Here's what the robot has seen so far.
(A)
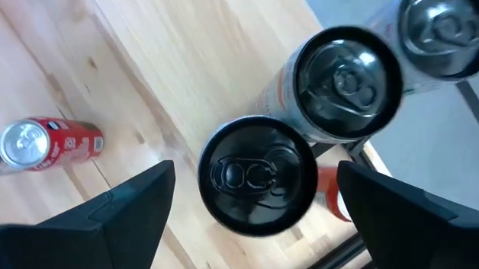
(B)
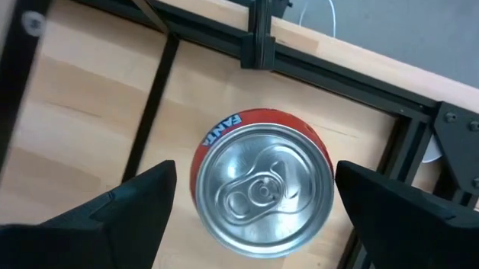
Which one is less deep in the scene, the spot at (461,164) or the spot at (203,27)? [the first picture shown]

the spot at (203,27)

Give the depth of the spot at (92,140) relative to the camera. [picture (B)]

around 22.1 cm

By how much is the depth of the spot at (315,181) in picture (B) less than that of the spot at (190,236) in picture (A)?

30.5 cm

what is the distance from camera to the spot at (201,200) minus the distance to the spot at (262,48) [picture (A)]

around 13.7 cm

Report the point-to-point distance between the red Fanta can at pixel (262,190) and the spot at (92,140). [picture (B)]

around 18.6 cm

